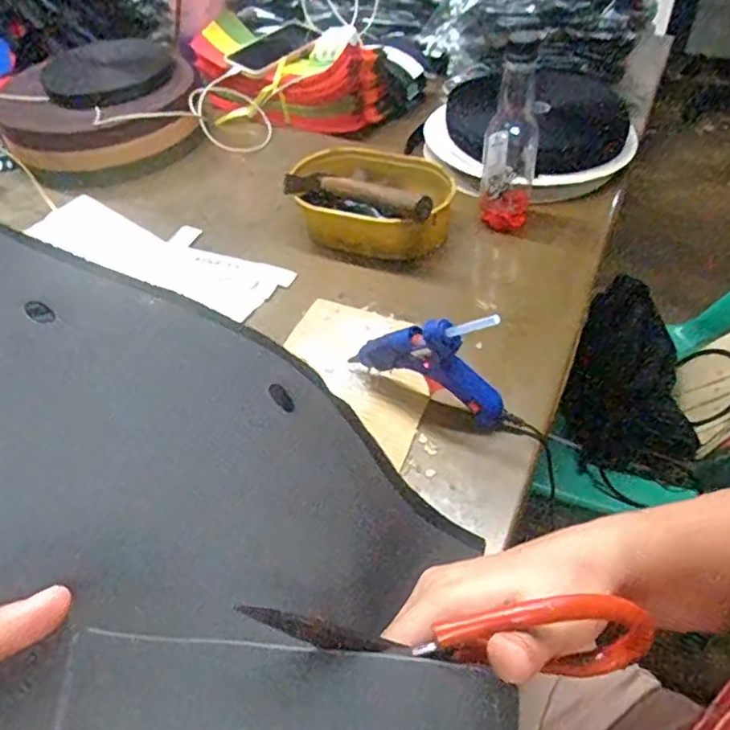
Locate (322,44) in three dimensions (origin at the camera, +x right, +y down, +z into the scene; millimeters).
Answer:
(-60, -452, 871)

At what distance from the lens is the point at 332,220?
67.7cm

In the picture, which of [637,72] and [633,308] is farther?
[637,72]

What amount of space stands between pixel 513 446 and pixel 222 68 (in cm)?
68.7

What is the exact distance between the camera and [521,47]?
86.2cm

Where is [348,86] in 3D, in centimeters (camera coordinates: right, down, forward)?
(-2.1, -36.2, 80.1)

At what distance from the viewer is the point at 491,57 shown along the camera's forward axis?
0.885m

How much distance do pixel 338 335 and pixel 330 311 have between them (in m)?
0.038

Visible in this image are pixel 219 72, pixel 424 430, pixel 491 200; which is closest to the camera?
pixel 424 430

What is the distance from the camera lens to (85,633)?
187 millimetres

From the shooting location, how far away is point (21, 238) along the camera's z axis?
27.0 cm

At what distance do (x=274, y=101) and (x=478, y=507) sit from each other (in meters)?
0.648

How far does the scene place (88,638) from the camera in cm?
18.6

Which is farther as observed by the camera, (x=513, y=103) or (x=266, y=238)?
(x=266, y=238)

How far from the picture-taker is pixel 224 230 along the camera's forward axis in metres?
0.734

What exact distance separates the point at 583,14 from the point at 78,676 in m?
0.904

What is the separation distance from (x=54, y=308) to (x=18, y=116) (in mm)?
692

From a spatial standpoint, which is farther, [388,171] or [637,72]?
[637,72]

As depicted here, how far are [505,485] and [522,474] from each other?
18 mm

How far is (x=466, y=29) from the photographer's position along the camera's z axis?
33.44 inches

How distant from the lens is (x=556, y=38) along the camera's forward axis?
0.836 meters

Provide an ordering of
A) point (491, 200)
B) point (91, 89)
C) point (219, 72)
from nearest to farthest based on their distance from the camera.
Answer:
point (491, 200) → point (91, 89) → point (219, 72)

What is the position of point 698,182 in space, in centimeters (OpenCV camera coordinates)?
(73.3, -40.0, 135.7)
